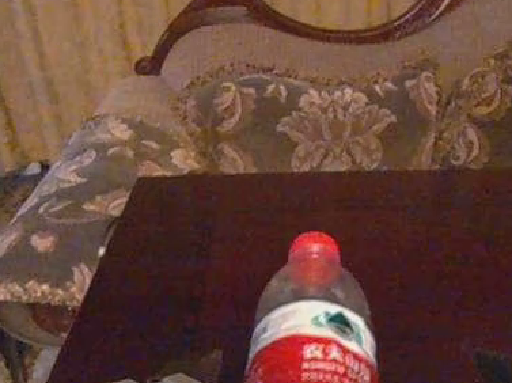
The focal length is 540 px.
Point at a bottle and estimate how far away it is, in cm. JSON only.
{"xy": [313, 341], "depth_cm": 23.8}
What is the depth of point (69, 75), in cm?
205.8
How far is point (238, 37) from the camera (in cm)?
151.2
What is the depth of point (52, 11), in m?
1.938
